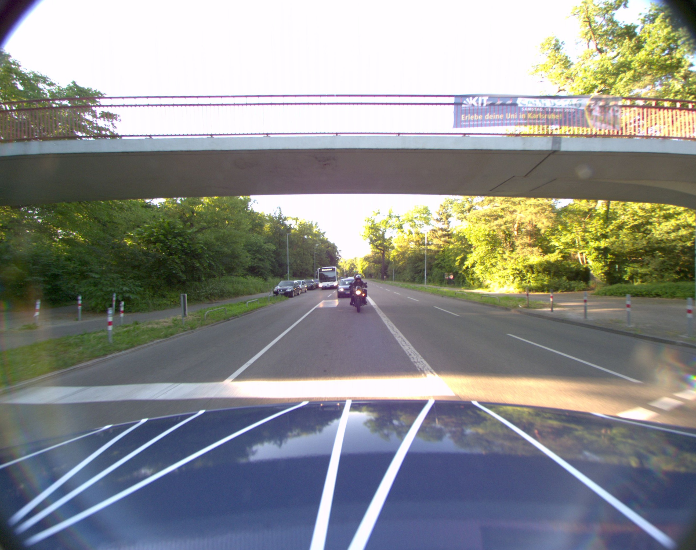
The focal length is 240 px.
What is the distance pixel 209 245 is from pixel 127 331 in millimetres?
9763

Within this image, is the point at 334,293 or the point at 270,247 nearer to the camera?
the point at 334,293

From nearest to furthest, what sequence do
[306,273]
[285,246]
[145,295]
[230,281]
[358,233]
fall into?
[145,295]
[230,281]
[285,246]
[306,273]
[358,233]

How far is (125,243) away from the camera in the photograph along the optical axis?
1185cm

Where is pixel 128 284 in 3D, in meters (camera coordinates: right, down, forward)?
(-10.22, 0.32, 11.32)

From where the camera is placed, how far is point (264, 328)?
854 centimetres

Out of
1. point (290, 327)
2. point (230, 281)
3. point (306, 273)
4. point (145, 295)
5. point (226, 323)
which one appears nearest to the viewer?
point (290, 327)

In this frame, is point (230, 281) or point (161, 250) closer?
point (161, 250)

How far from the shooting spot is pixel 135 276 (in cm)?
1219

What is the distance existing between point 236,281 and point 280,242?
74.0ft

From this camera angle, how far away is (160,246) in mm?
12964

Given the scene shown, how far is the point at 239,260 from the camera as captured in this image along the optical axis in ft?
57.0

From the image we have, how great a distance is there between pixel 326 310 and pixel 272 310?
319 centimetres

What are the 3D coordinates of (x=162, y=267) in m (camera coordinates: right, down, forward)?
(-10.51, -0.59, 13.74)

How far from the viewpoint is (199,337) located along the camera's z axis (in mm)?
7616

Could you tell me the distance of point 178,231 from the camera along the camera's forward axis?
1458 centimetres

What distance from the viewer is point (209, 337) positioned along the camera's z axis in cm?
757

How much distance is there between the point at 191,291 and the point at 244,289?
7.42 m

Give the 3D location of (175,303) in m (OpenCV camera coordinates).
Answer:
(-9.82, 1.46, 13.77)

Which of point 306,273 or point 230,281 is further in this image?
point 306,273

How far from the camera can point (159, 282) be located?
508 inches

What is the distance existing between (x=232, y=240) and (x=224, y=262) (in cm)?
212

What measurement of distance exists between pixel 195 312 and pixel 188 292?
9.07 feet
